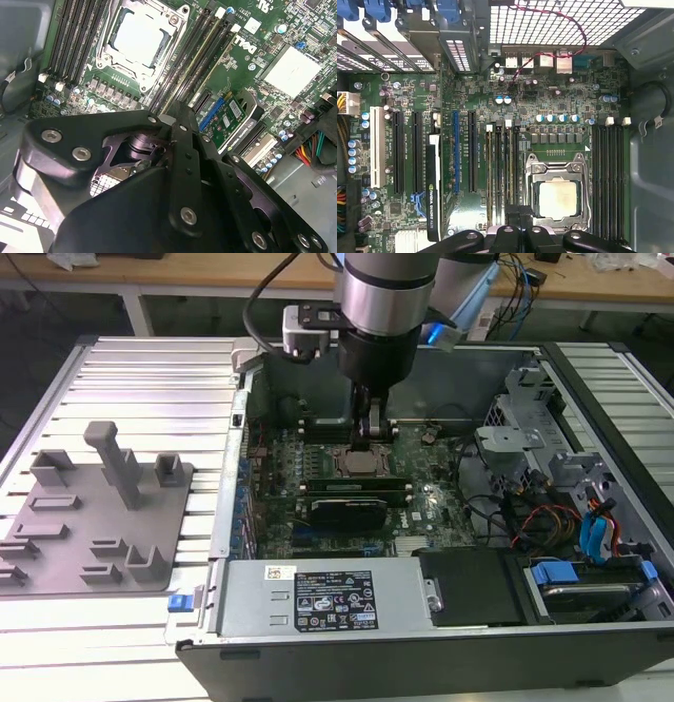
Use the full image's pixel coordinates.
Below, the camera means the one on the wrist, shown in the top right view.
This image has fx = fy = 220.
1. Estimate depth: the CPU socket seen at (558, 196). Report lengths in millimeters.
It's roughly 252 mm from the lens.
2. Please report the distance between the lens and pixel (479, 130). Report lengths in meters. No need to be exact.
0.25 m, roughly.
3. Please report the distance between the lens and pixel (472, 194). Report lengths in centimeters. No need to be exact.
Maybe 25 cm.
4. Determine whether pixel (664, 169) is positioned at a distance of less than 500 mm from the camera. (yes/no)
Yes.
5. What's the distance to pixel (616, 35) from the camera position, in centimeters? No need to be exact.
Somewhere near 20 cm.
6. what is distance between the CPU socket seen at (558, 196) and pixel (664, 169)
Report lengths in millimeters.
110 mm or so.
